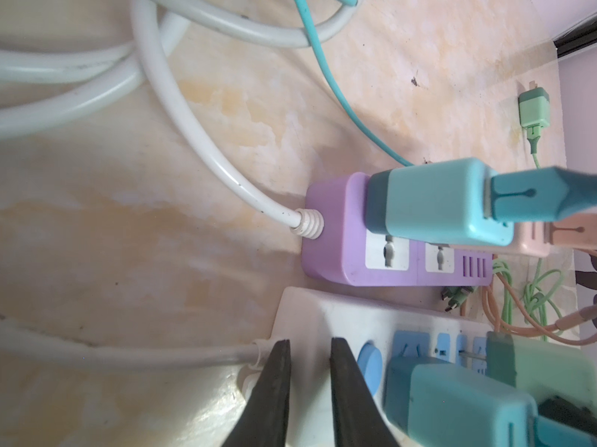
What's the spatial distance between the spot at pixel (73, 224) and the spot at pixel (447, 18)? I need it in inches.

12.9 in

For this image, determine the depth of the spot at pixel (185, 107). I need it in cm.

7.7 cm

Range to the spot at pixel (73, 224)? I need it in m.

0.083 m

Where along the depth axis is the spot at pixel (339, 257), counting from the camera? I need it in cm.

10.8 cm

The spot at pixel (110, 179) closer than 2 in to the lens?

nope

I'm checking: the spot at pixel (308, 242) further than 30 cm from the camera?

nope

